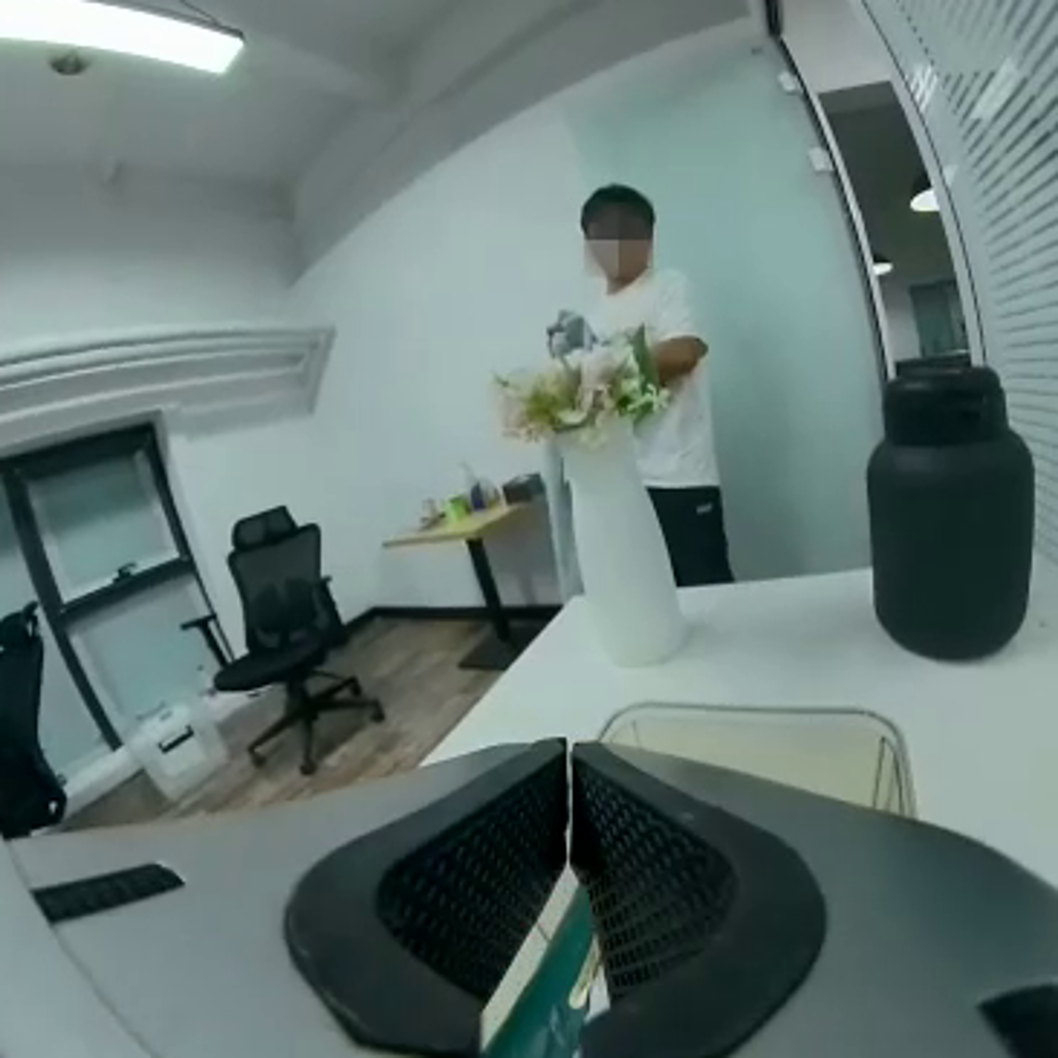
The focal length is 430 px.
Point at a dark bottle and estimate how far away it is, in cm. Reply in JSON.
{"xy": [949, 469], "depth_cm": 25.4}
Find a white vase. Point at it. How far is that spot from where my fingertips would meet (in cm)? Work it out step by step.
Where the fingertips would meet: at (540, 730), depth ≈ 10.7 cm
White vase: at (620, 547), depth ≈ 41.4 cm
Ahead = object depth - fingertip depth = 41.4 - 10.7 = 30.7 cm
Right of the fingertips ≈ 5.8 cm
Down from the fingertips ≈ -3.2 cm
Straight-line distance = sqrt(ahead^2 + right^2 + down^2) = sqrt(30.7^2 + 5.8^2 + (-3.2)^2) = 31.4 cm
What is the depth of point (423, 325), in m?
2.244
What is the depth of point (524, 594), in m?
2.493
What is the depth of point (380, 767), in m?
1.537
